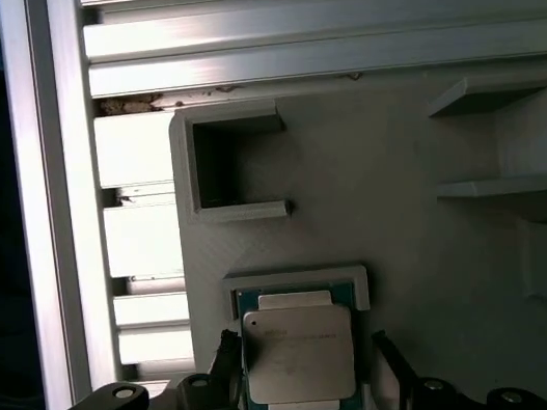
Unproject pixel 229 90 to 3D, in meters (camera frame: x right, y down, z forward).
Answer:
(-0.019, -0.050, 0.180)

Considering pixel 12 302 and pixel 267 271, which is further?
pixel 12 302

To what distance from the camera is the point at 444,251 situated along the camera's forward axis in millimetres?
168

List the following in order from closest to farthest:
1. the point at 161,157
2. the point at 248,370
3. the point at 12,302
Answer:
the point at 248,370
the point at 161,157
the point at 12,302

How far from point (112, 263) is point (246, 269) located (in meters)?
0.062

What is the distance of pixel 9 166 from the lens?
1030 millimetres

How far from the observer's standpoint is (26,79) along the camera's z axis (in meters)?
0.183

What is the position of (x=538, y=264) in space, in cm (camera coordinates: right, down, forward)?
(10.5, 2.4, 15.9)

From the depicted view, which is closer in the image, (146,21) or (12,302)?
(146,21)

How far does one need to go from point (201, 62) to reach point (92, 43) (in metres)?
0.049

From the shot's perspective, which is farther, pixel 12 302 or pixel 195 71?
pixel 12 302

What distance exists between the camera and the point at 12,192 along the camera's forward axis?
103.3 cm

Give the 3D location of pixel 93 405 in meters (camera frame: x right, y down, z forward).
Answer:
(-0.042, 0.047, 0.096)

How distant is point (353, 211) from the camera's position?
0.557 ft

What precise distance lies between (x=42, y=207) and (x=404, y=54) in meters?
0.171

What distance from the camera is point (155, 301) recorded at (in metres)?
0.185

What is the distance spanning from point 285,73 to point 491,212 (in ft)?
0.341

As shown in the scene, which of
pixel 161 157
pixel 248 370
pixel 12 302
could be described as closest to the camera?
pixel 248 370

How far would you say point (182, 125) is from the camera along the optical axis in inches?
5.34

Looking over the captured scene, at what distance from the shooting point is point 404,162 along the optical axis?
0.168 meters

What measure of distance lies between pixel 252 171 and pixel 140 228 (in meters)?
0.057

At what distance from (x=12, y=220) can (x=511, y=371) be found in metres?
1.148

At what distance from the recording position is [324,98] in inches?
6.68
